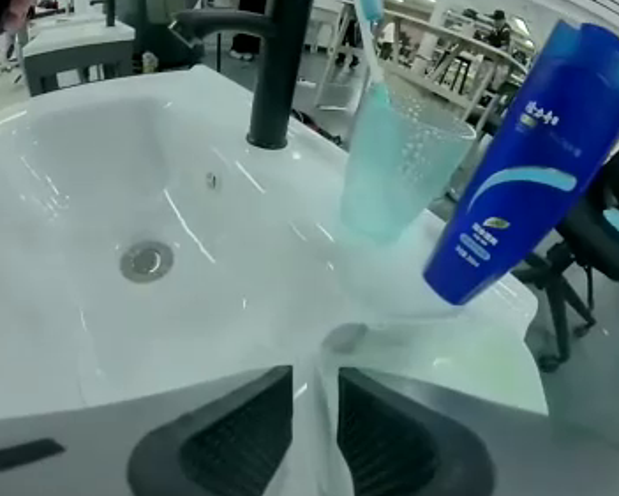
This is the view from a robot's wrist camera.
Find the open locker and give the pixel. I can't spot any open locker.
Depth to pixel <224, 52>, please. Reply in plain English. The depth of pixel <224, 52> is 93.9 in.
Using depth, how far is pixel <194, 122> from pixel <253, 85>? Reply in plain English. The distance separating pixel <194, 122> and pixel <253, 85> is roughly 74.8 in.
Find the bottle and give the pixel. <533, 170>
